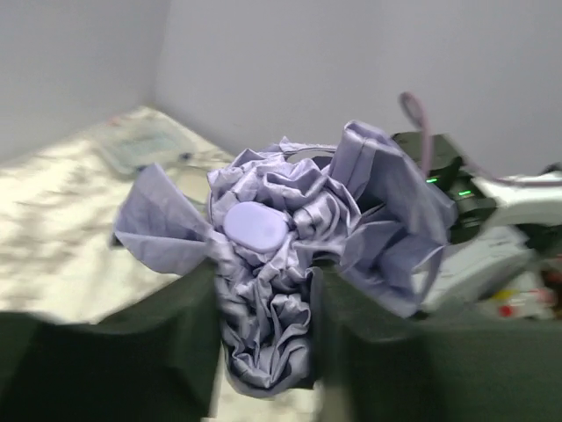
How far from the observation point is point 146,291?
22.98 inches

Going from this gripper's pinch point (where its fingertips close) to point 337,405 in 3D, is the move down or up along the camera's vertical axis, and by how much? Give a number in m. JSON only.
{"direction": "down", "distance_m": 0.034}

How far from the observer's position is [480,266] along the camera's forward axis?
0.544 metres

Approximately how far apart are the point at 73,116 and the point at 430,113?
781mm

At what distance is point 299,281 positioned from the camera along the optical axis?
0.474 ft

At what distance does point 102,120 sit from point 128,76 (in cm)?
12.3

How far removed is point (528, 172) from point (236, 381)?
845 mm

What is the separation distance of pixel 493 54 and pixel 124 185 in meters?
0.786

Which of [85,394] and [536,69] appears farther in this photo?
[536,69]

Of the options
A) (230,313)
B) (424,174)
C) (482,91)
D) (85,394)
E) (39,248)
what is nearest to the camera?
(85,394)

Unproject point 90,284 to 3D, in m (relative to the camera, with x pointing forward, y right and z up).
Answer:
(0.553, -0.313, -0.112)

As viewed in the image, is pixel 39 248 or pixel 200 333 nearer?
pixel 200 333

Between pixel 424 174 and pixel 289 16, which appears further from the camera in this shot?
pixel 289 16

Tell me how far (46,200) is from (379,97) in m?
0.708

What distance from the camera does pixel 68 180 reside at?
0.676 metres

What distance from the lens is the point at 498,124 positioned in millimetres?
721

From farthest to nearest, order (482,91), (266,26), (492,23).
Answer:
(266,26) > (482,91) > (492,23)

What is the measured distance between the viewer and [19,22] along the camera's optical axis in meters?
0.536

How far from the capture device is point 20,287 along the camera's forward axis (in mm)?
509

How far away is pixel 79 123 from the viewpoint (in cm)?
76.7

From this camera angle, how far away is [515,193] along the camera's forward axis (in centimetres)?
42.0

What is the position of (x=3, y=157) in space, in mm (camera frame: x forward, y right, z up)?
(638, -525, 108)

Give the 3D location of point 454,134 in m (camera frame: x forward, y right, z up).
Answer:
(0.762, 0.382, 0.181)

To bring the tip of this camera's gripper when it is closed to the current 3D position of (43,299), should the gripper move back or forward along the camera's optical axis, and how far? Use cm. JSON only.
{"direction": "forward", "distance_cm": 36.0}

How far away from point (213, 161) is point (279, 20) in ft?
1.206

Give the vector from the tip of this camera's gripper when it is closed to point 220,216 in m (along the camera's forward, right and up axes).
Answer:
(0.006, -0.022, 0.018)

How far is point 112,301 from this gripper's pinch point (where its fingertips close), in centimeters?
49.7
